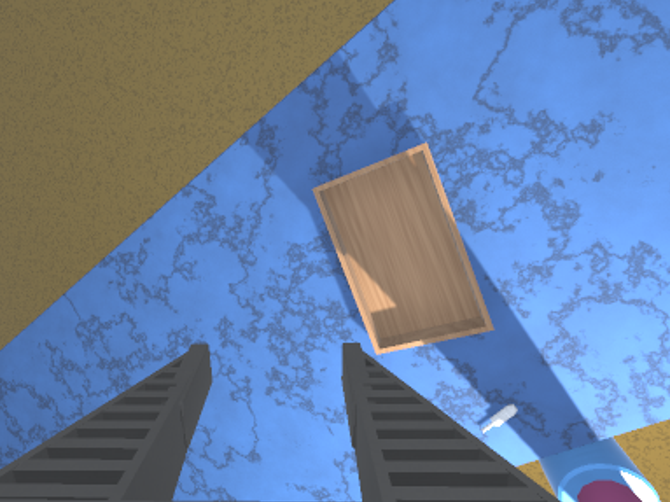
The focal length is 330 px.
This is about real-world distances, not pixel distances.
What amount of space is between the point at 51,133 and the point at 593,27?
1.731m

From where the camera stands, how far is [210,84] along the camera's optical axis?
1089mm

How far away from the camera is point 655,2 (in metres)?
0.320

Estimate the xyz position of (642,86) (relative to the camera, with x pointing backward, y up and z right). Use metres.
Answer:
(-0.337, 0.153, 0.273)

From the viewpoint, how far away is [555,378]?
41.8cm

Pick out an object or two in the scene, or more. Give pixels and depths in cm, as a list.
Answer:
- tray (403,252): 40.5 cm
- plug (501,417): 42.9 cm

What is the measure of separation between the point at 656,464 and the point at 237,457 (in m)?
1.304

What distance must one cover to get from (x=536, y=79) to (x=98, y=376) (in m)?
0.742

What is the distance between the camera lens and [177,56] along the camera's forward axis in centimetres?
108.1

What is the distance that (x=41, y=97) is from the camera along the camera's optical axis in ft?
3.933

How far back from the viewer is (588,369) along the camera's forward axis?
16.13 inches

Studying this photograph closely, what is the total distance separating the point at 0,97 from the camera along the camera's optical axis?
4.029ft

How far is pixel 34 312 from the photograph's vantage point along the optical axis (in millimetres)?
1481

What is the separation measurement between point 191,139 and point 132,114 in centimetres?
27.5

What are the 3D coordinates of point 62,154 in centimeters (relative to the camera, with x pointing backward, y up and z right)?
(-124.8, 41.1, -117.7)
